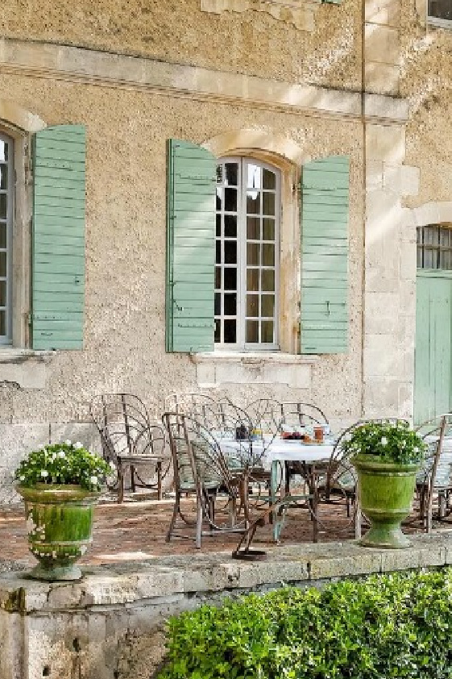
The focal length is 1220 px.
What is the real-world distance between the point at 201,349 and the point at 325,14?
345cm

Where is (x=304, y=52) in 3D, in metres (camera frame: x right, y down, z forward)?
(0.74, -2.68, 11.32)

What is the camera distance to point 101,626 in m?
4.77

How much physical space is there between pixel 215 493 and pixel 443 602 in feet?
11.0

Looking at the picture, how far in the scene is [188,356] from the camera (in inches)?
417

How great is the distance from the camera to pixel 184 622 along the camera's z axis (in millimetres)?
4734

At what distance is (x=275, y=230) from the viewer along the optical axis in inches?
445

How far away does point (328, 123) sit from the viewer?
1152cm

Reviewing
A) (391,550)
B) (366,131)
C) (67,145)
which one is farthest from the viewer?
(366,131)

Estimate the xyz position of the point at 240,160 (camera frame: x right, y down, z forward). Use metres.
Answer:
(0.13, -1.63, 11.13)

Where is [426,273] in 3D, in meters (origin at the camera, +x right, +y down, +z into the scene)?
(2.05, -0.67, 12.52)

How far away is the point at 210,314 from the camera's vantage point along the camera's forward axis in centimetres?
1066

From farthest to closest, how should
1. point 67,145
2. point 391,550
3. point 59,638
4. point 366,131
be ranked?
point 366,131
point 67,145
point 391,550
point 59,638

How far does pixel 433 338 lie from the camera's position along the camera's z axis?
12597 millimetres

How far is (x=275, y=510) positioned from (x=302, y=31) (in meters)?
5.33

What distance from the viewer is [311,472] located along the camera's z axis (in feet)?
26.5

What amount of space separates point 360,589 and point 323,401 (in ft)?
20.7

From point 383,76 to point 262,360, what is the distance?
3.12 metres

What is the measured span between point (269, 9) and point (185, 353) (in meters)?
3.25

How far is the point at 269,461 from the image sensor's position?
7845 millimetres

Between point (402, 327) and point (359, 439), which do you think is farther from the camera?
point (402, 327)

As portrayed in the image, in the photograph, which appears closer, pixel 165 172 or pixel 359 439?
pixel 359 439

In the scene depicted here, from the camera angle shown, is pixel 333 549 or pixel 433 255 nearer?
pixel 333 549
